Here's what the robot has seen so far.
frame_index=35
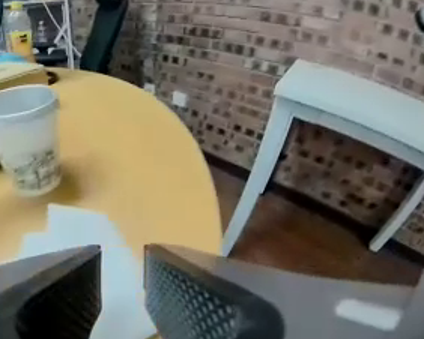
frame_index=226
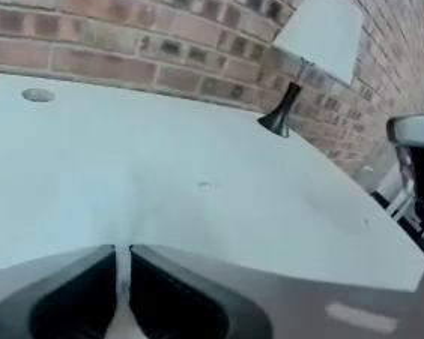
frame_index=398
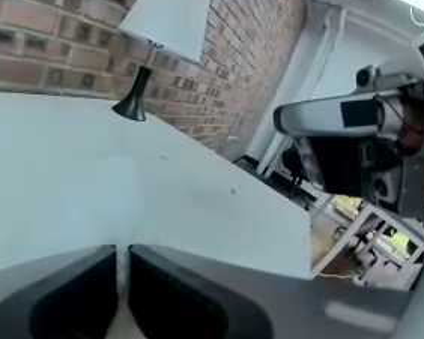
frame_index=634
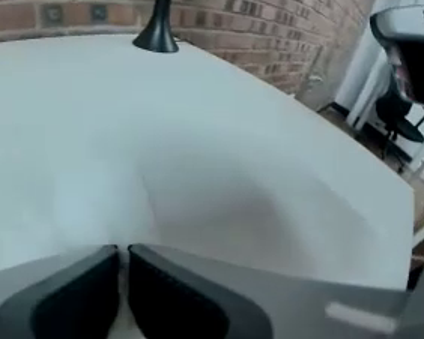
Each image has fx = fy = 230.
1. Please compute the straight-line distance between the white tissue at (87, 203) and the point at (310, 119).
Around 34.7 centimetres.
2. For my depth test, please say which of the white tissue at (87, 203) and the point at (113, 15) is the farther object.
The point at (113, 15).
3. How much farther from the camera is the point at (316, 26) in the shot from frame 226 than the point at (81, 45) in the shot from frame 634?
15.3 centimetres.
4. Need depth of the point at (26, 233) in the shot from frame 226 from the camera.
Around 13.7 centimetres.
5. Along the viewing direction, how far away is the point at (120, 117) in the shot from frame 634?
Around 20.6 centimetres.
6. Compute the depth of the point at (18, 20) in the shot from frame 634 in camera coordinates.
Around 24.5 centimetres.
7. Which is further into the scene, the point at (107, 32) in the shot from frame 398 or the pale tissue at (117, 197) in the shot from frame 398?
The point at (107, 32) in the shot from frame 398.
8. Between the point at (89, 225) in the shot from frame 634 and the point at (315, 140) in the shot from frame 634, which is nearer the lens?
The point at (89, 225) in the shot from frame 634.
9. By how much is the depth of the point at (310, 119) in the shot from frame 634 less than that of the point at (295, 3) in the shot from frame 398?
161.1 centimetres.
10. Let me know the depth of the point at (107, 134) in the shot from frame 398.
Around 39.4 centimetres.
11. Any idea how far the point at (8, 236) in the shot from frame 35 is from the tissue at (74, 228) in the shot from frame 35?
Around 5.9 centimetres.
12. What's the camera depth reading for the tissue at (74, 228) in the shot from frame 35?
Around 16.4 centimetres.
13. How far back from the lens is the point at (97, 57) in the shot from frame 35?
Around 96.2 centimetres.
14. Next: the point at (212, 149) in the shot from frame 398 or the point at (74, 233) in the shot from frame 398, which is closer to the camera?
The point at (74, 233) in the shot from frame 398.
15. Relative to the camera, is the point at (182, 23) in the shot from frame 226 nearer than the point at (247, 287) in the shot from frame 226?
Nope.
